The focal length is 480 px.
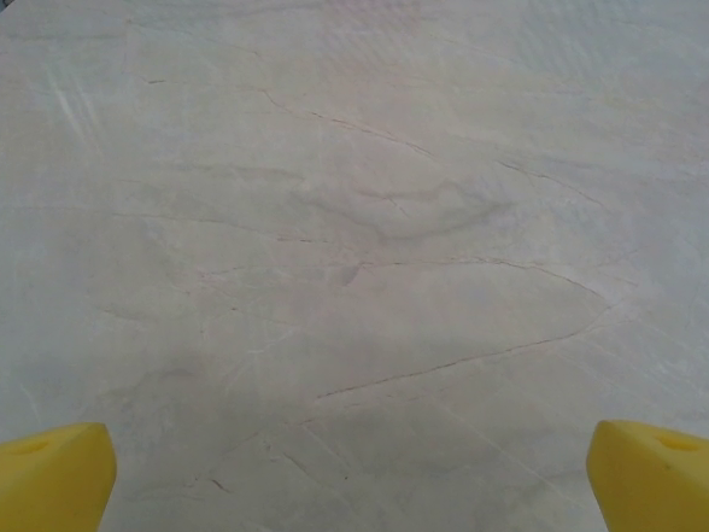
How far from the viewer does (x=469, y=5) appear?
35.0cm

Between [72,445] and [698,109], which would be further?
[698,109]

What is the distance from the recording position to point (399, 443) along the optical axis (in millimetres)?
149

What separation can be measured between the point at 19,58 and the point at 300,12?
181mm

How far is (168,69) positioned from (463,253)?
0.691 feet

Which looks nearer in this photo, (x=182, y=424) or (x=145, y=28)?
(x=182, y=424)

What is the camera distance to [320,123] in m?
0.25

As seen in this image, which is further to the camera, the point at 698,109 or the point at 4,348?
the point at 698,109

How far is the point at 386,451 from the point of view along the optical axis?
147 mm

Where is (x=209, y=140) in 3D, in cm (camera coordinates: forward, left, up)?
(24.0, 7.4, 6.4)

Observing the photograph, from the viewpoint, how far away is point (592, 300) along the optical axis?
0.610ft

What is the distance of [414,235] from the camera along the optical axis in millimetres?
204

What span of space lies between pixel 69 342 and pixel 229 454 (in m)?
0.07

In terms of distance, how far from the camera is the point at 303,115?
0.26 metres

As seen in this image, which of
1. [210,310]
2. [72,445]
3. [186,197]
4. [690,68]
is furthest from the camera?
[690,68]

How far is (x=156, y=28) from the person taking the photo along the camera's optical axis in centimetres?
31.2

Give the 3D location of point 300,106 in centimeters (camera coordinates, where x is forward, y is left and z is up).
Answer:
(26.0, 3.0, 8.8)

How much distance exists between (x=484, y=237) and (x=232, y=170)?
0.397 ft

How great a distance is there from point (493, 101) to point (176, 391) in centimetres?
22.5

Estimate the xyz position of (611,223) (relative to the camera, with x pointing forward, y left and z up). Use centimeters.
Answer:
(21.3, -11.5, 1.9)

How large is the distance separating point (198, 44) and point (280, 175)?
0.14 meters

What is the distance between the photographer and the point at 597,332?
0.581ft

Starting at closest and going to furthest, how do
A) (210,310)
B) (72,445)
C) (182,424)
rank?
(72,445) < (182,424) < (210,310)
